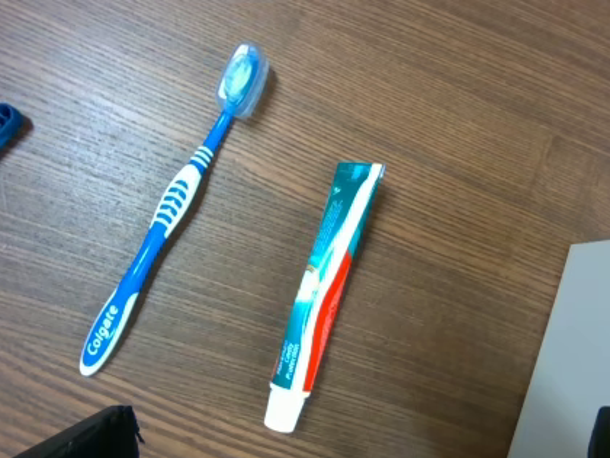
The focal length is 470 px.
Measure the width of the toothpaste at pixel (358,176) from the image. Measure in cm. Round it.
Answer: Approx. 2 centimetres.
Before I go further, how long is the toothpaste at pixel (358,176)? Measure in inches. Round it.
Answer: Approx. 6 inches.
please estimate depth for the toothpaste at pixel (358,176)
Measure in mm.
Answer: Approx. 246 millimetres.
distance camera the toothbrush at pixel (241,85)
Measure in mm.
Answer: Approx. 233 millimetres.
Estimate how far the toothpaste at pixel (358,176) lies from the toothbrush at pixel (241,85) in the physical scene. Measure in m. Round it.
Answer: Approx. 0.07 metres.
